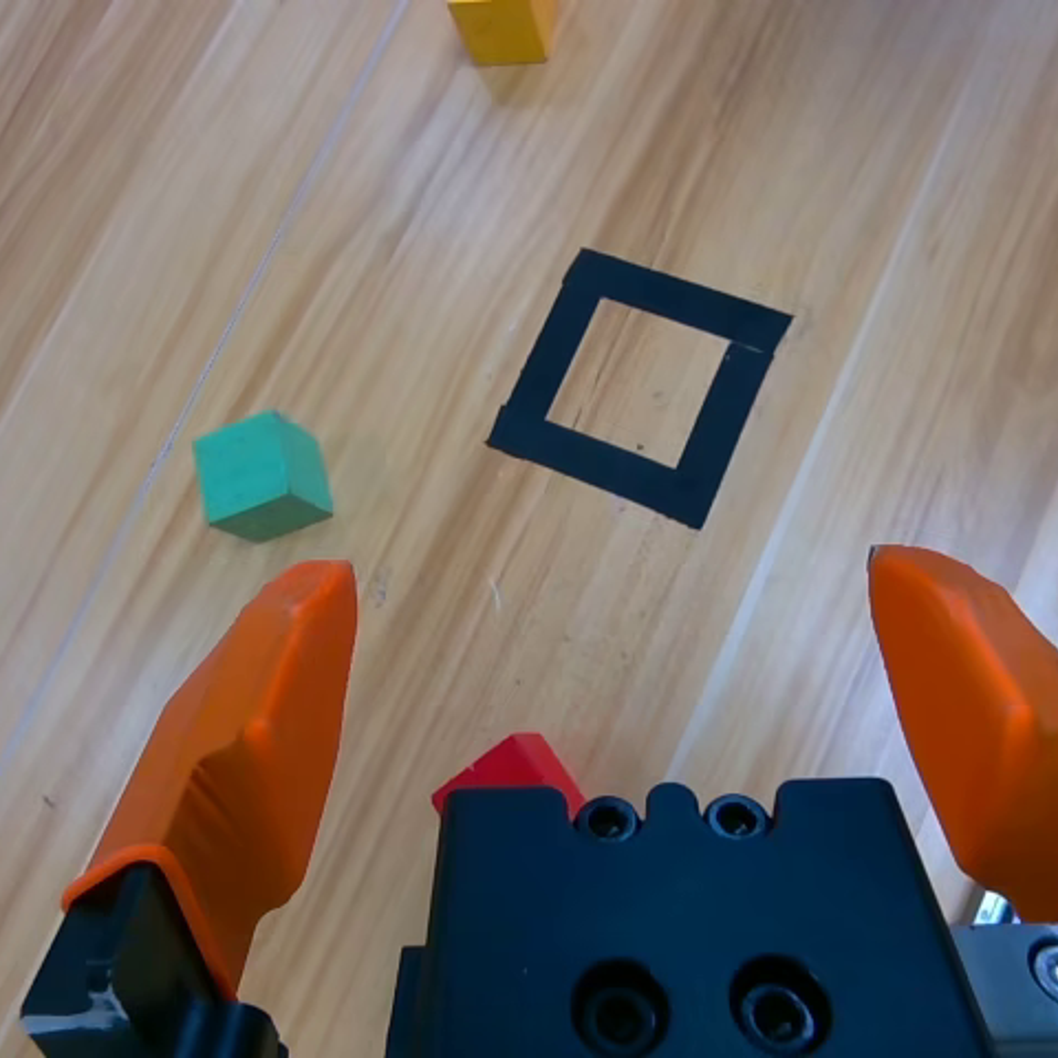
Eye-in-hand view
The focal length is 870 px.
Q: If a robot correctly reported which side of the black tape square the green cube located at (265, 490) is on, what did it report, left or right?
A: left
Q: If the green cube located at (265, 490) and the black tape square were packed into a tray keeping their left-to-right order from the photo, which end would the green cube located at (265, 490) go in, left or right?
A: left
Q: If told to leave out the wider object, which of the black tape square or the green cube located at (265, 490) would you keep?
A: the green cube
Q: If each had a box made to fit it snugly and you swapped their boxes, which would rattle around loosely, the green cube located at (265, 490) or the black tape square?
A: the green cube
